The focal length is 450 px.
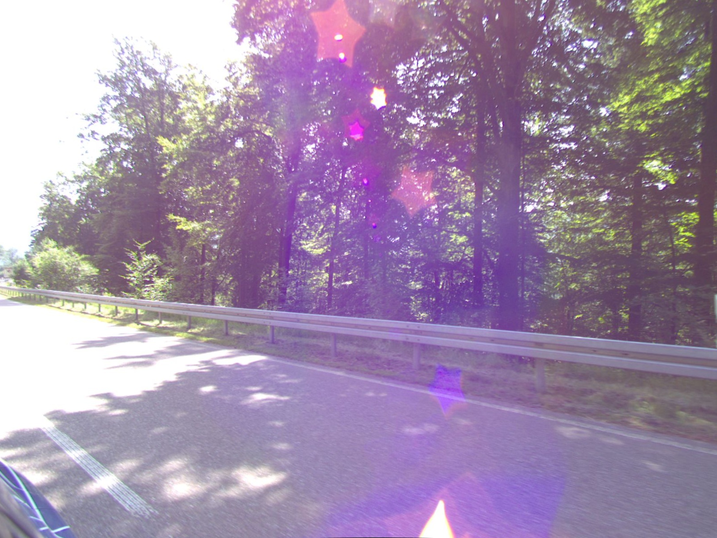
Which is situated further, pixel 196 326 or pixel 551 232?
pixel 551 232

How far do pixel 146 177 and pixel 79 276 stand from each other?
14.8 metres

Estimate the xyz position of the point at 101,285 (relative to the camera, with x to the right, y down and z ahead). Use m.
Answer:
(-26.90, 1.70, 48.06)

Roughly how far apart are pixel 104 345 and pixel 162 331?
2382 mm

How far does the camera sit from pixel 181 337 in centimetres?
1135

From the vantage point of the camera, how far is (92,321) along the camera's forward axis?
16.0 meters

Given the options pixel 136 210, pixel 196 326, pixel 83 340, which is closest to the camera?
pixel 83 340

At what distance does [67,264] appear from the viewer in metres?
57.6

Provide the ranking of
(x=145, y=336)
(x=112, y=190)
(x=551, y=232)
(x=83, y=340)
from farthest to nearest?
(x=112, y=190)
(x=551, y=232)
(x=145, y=336)
(x=83, y=340)

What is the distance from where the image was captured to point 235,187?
31.5m

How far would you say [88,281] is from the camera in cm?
4843

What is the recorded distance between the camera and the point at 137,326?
14.0m

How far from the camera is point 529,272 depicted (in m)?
23.1

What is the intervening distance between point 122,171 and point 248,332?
48414mm

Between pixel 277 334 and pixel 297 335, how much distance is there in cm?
71

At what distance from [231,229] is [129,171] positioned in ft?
94.8

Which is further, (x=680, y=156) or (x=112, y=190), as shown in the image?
(x=112, y=190)

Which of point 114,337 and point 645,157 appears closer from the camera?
point 114,337

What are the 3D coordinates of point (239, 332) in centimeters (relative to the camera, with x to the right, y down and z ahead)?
(-308, 161, 1178)

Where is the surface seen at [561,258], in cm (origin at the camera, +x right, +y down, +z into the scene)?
(699, -36, 1506)

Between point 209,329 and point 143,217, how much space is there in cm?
4540

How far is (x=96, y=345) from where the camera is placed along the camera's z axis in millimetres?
10068

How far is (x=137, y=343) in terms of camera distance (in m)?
10.4
